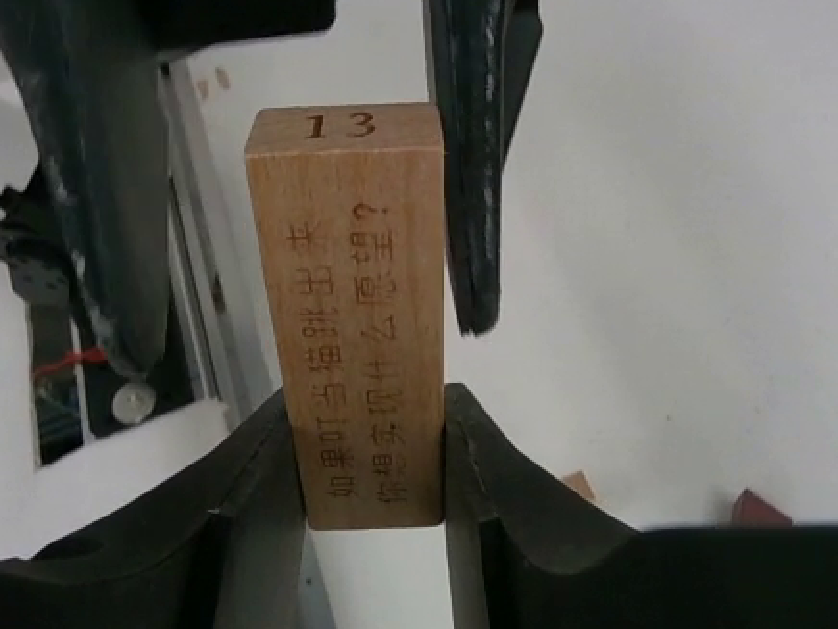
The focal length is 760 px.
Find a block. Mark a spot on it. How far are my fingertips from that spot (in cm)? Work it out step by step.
Where the fingertips would meet: at (376, 402), depth ≈ 14.9 cm
Block: at (346, 177), depth ≈ 9.5 cm
Forward = object depth - fingertip depth = 9.5 - 14.9 = -5.4 cm
Right of the fingertips ≈ -0.2 cm
Down from the fingertips ≈ -3.5 cm
Total distance = √(forward² + right² + down²) = √((-5.4)² + (-0.2)² + (-3.5)²) = 6.4 cm
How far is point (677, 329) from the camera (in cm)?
45.7
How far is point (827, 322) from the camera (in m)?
0.441
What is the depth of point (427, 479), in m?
0.126
